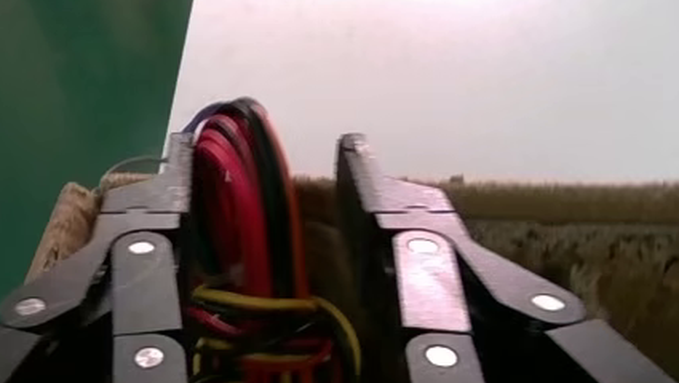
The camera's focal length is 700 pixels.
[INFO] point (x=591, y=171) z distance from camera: 534 millimetres
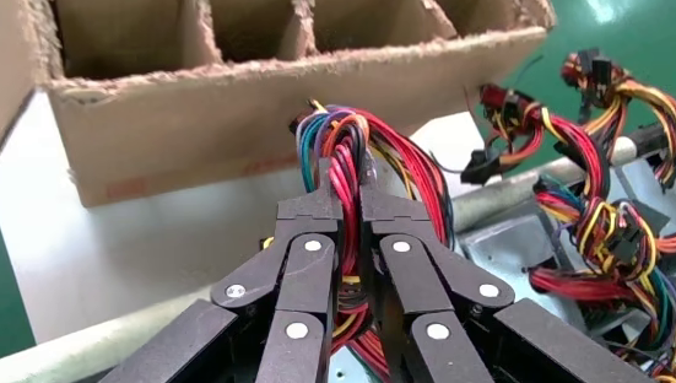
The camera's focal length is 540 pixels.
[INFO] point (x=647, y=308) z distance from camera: 320 millimetres
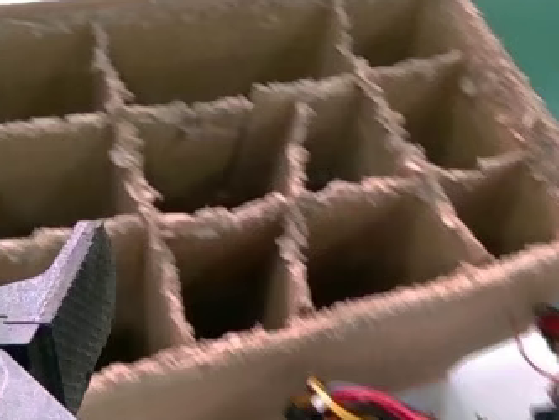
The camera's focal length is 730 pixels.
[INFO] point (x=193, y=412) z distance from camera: 407 millimetres
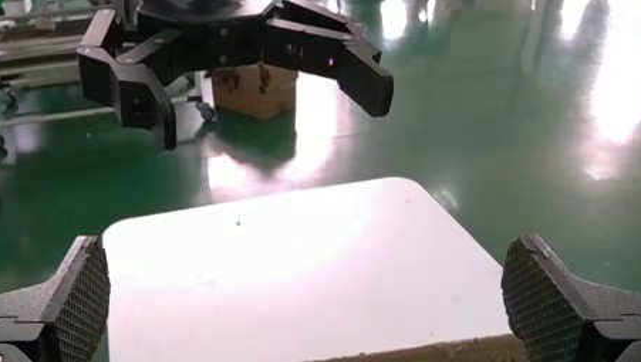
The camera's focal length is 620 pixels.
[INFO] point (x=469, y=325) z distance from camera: 826 millimetres
